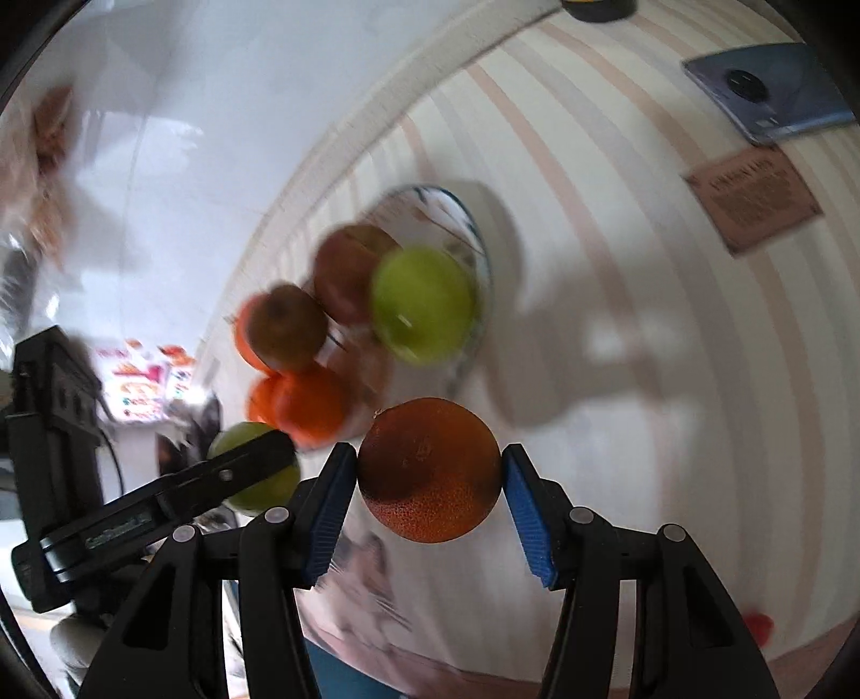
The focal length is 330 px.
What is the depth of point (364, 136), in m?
0.28
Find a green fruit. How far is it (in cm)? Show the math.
Location: (422, 297)
Opposite edges: (417, 246), (429, 363)
Span in pixels = √((429 − 417)² + (363 − 246)²) = 118 px
Actual span ≈ 6.2 cm
Depth = focal length × actual span / span in pixels = 330 × 6.2 / 118 = 17.3 cm
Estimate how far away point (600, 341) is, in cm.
15.1
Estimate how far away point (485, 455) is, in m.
0.11
